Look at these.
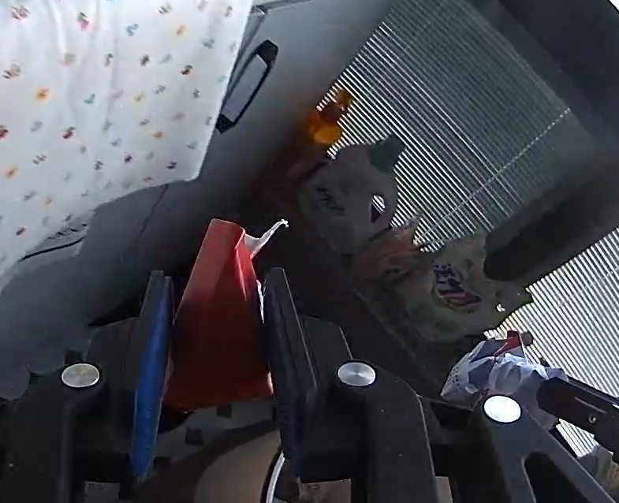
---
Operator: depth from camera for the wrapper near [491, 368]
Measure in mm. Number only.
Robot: 247
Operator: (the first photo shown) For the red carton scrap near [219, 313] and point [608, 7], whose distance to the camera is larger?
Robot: point [608, 7]
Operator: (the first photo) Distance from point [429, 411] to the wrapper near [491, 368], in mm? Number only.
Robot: 186
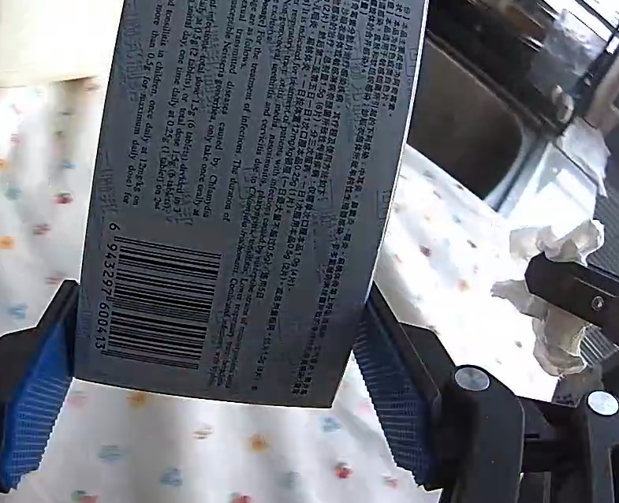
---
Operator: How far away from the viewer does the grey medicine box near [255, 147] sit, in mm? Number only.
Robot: 92
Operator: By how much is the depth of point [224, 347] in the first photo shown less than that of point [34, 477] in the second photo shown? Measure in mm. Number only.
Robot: 24
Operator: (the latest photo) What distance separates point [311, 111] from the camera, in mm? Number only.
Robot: 93
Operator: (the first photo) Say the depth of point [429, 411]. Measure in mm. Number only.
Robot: 82
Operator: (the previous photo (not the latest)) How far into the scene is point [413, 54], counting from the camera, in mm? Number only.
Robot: 776
